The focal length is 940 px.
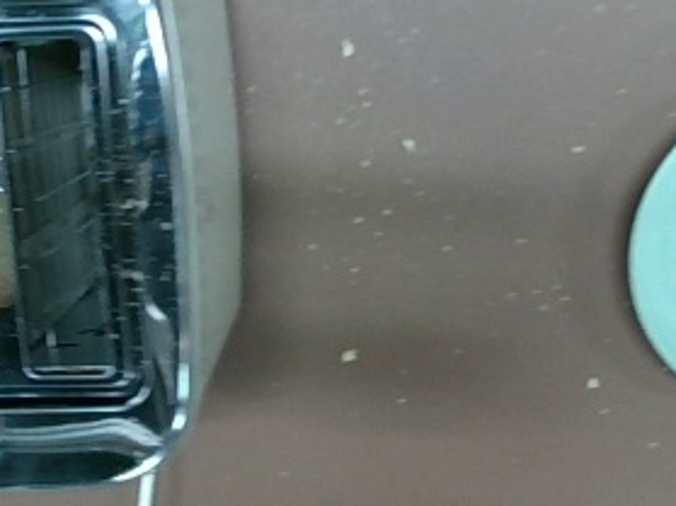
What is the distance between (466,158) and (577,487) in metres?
0.225

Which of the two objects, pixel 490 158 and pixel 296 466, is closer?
pixel 490 158

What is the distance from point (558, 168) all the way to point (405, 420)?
0.182m

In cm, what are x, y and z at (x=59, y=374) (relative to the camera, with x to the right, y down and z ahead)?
(-11.7, 5.1, 39.5)

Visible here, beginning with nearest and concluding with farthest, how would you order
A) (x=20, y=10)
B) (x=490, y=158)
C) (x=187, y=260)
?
1. (x=20, y=10)
2. (x=187, y=260)
3. (x=490, y=158)

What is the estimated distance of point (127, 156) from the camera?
1.219 feet

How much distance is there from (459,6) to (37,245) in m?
0.273

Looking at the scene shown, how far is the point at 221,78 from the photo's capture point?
19.12 inches

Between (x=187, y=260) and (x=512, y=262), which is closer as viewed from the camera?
(x=187, y=260)

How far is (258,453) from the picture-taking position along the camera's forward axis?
0.601 m

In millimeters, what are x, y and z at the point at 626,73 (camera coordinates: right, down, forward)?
(166, -103, 536)

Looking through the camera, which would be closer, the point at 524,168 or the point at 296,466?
the point at 524,168

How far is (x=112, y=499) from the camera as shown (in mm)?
612

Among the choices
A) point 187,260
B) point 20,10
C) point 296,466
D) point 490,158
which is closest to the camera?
point 20,10

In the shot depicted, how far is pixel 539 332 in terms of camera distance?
57.6 cm

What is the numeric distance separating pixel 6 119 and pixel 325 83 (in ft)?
0.704

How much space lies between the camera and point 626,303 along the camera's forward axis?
0.570m

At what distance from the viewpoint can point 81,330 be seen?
40.0 cm

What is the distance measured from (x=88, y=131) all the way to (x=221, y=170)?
10.7 centimetres

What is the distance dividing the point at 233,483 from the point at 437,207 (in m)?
0.221

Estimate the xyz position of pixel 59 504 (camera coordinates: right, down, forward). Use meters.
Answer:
(-0.181, 0.164, 0.614)

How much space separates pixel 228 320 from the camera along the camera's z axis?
1.728 ft

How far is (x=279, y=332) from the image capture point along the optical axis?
0.581 metres
